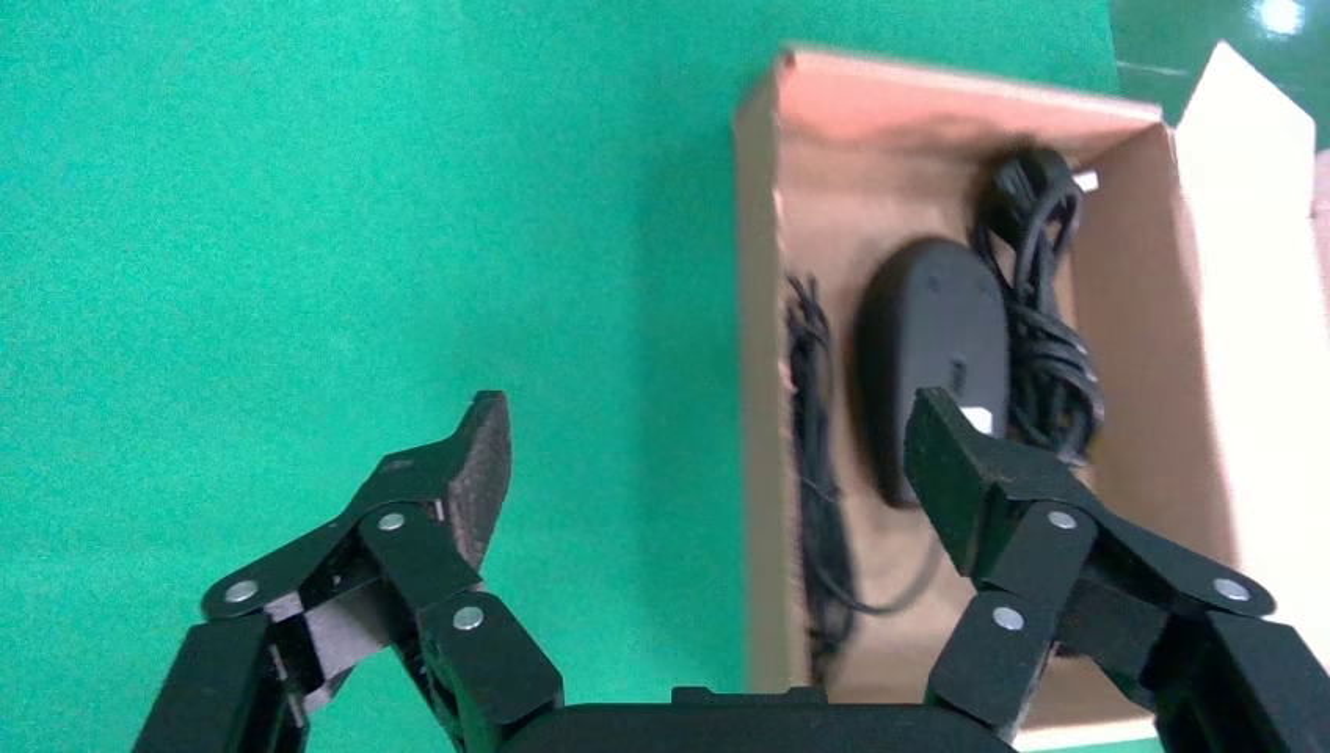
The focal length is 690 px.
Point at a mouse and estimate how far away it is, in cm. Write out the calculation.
Position in the image: (933, 353)
Edge pixels: (850, 372), (1007, 372)
Size in pixels = 1007 - 850 = 157 px
True size ~ 6.3 cm
Distance from the camera = focal length * true size / size in pixels = 690 * 6.3 / 157 = 27.7 cm
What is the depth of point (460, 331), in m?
0.24
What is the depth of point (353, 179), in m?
0.24
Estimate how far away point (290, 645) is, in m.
0.09
